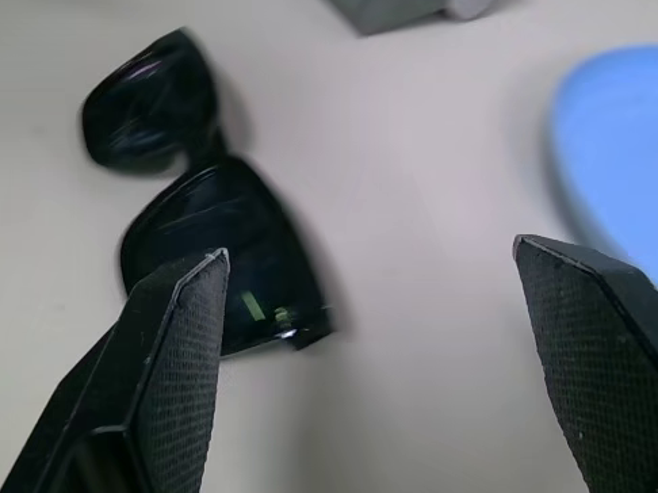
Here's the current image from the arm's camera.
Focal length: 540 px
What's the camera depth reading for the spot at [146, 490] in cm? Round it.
6 centimeters

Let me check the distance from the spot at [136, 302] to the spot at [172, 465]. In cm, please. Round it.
2 centimeters

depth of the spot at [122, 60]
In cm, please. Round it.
24 centimeters

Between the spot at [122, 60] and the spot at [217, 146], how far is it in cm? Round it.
8 centimeters

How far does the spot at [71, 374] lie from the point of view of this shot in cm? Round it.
7 centimeters

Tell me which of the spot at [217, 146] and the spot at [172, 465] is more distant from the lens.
the spot at [217, 146]

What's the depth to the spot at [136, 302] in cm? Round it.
7 centimeters

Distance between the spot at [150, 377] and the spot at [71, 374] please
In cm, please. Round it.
1 centimeter

